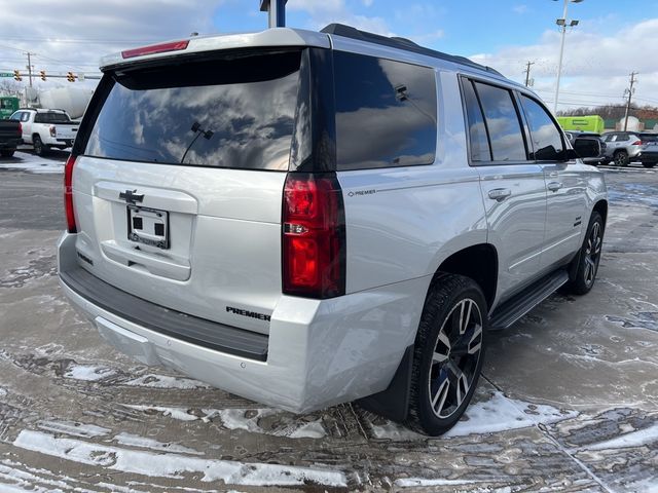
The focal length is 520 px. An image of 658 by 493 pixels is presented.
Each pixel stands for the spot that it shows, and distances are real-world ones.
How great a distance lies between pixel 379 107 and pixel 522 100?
6.76 feet

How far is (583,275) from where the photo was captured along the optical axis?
17.1ft

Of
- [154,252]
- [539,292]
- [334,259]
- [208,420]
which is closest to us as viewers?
[334,259]

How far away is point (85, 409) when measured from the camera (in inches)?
118

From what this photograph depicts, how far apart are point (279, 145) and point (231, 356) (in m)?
0.87

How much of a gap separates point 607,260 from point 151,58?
6443 mm

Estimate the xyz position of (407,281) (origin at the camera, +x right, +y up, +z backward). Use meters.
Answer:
(0.35, -0.16, -2.33)

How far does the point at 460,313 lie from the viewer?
2.82 metres

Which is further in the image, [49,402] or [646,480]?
[49,402]

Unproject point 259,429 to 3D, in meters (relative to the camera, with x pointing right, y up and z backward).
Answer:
(-0.38, -1.00, -2.84)

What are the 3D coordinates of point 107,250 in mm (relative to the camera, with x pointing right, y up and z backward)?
(-1150, -19, -2719)

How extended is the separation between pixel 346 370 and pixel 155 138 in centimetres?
142

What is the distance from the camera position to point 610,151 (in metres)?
25.3

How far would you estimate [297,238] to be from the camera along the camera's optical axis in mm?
1980

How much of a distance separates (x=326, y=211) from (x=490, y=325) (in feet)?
5.80

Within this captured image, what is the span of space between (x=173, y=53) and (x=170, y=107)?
25 cm

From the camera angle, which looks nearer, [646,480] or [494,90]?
[646,480]

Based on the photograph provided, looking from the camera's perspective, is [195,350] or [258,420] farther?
[258,420]

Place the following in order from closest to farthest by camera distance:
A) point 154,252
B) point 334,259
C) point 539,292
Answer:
point 334,259
point 154,252
point 539,292

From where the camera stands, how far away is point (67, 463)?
2535 mm

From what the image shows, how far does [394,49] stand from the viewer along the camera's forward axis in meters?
2.52

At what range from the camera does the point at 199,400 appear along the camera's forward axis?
3.13 meters

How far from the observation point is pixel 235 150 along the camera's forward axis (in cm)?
219
